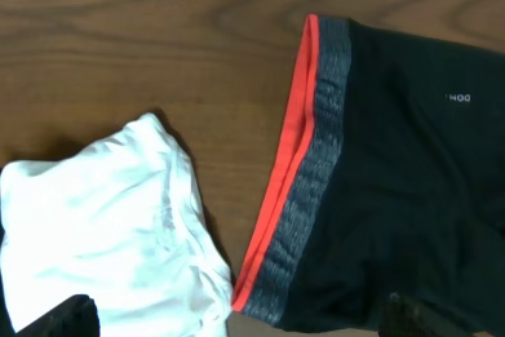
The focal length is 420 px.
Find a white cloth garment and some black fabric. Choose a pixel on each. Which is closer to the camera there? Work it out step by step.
White cloth garment: pixel (106, 239), depth ~ 39.3 cm
Black fabric: pixel (494, 160), depth ~ 45.4 cm
Depths: 39.3 < 45.4
Closer to the camera: white cloth garment
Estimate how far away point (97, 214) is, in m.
0.399
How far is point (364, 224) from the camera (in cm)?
44.5
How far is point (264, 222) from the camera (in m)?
0.454
